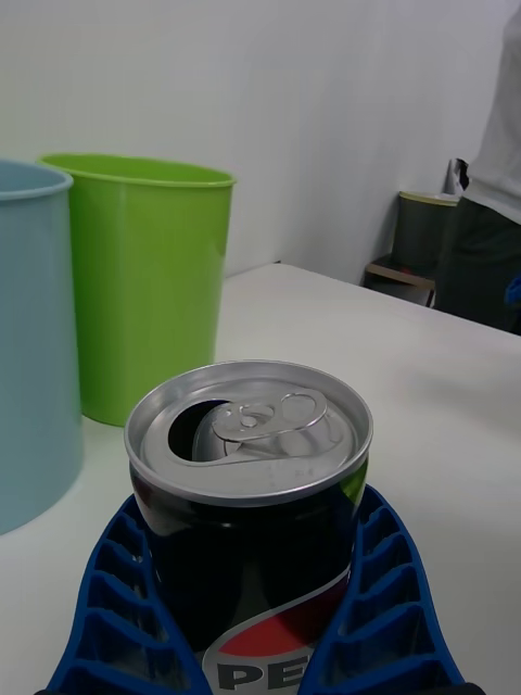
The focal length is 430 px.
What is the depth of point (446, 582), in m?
0.295
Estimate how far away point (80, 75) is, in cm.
44.5
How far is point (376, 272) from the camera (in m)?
1.514
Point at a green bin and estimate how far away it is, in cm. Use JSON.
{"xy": [149, 258], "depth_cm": 32.5}
